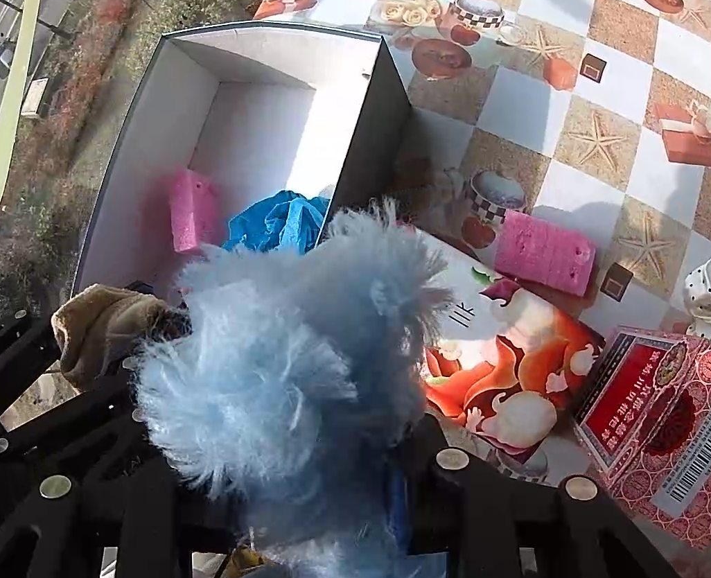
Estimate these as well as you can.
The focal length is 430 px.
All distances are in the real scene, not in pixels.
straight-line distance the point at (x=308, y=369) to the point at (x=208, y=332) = 2.1 cm
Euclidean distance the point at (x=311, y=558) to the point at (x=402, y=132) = 30.9 cm
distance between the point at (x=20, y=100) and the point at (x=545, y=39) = 48.3 cm
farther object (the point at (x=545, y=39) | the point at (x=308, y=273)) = the point at (x=545, y=39)
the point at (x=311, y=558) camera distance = 9.0 cm
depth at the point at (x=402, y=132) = 32.7 cm
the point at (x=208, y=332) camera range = 7.9 cm
